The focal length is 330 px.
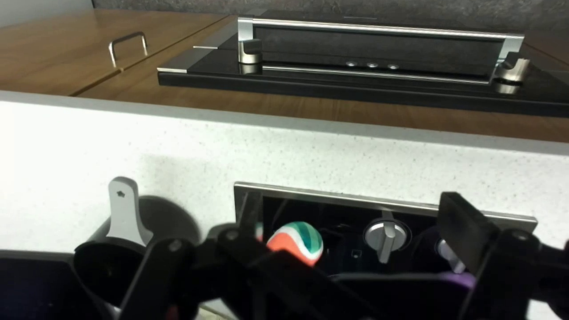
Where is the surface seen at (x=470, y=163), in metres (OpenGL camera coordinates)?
(0.165, -0.002, -0.293)

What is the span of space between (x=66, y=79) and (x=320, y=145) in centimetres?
41.3

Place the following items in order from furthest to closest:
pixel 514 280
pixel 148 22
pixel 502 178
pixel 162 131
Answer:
1. pixel 148 22
2. pixel 162 131
3. pixel 502 178
4. pixel 514 280

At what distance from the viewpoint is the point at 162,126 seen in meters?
0.329

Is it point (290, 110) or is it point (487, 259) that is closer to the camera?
point (487, 259)

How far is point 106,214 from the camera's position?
16.21 inches

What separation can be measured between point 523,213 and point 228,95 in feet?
1.180

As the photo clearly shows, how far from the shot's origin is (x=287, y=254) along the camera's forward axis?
0.097 metres

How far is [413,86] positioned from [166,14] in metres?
0.884

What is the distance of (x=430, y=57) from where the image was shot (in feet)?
1.719

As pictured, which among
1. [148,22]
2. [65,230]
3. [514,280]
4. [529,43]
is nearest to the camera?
[514,280]

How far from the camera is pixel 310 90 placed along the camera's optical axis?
0.438m

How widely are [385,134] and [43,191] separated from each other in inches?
16.28

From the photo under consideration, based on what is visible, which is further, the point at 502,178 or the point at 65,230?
the point at 65,230

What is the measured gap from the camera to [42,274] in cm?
48.6

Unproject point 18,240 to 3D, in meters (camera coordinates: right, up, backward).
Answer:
(-0.388, -0.116, -0.474)

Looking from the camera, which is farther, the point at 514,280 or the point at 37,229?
the point at 37,229

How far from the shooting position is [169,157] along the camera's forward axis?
0.346m

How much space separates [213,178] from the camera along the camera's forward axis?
0.352 metres

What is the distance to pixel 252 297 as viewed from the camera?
9.9 cm

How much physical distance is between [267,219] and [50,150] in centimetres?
25.7

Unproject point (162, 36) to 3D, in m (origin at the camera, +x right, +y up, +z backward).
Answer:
(-0.282, 0.285, -0.750)

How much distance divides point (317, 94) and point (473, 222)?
332 millimetres
